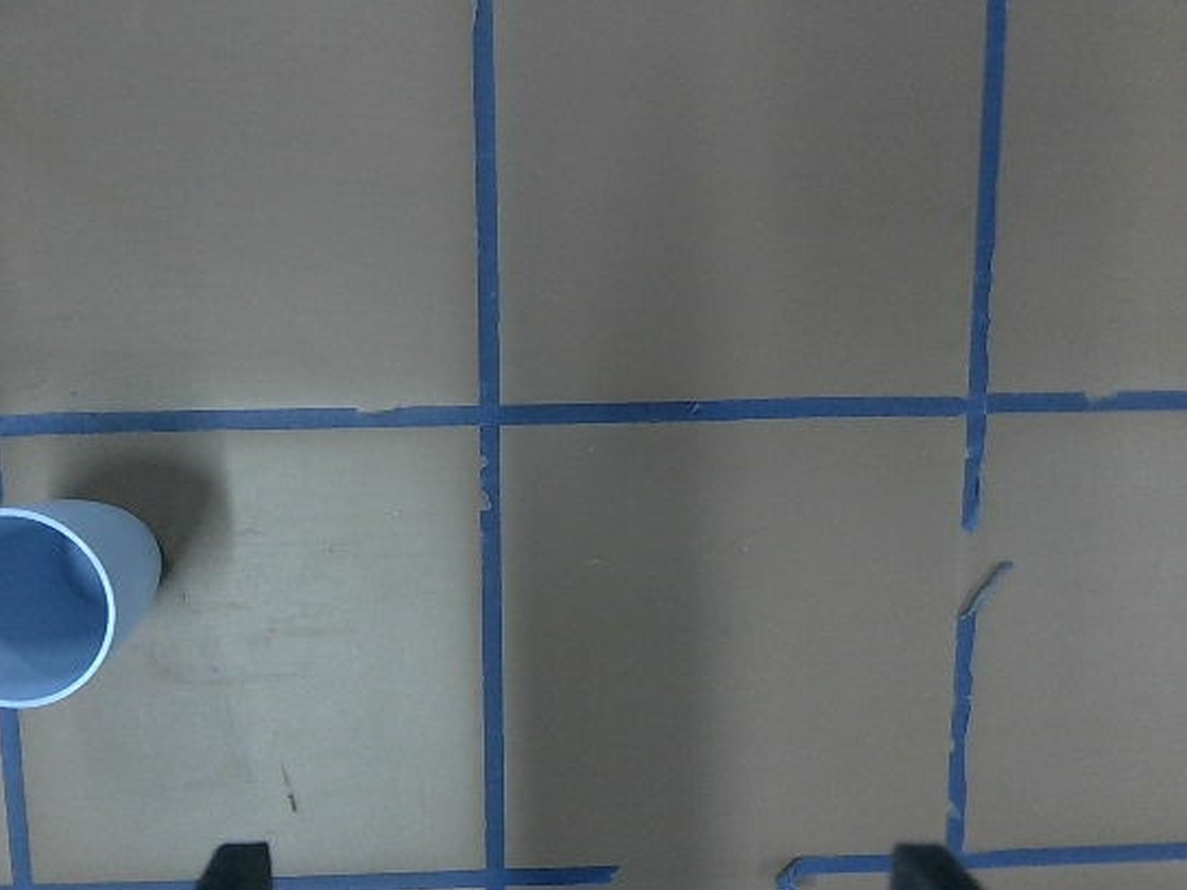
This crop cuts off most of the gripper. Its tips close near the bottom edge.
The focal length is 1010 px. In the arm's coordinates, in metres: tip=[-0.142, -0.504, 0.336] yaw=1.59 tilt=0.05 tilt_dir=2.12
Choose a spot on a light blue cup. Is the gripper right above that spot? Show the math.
Light blue cup: at (25, 594)
Going straight down, the gripper lands at: (495, 561)
Offset right in the picture ~ -0.220 m
Offset up in the picture ~ -0.006 m
Picture right, in the arm's axes = (cos(yaw), sin(yaw)) = (cos(1.59), sin(1.59)) = (-0.019, 1.000)
Picture up, in the arm's axes = (-sin(yaw), cos(yaw)) = (-1.000, -0.019)
Move = offset right * picture right + offset up * picture up = -0.220 * (-0.019, 1.000) + (-0.006) * (-1.000, -0.019) = (0.010, -0.220) m
Target = tip + move = (-0.142, -0.504) + (0.010, -0.220) = (-0.132, -0.724) m
Length of the move = sqrt(0.010**2 + (-0.220)**2) = 0.220 m
Lined up (within 0.02 m)? 0.220 >= 0.02, so no
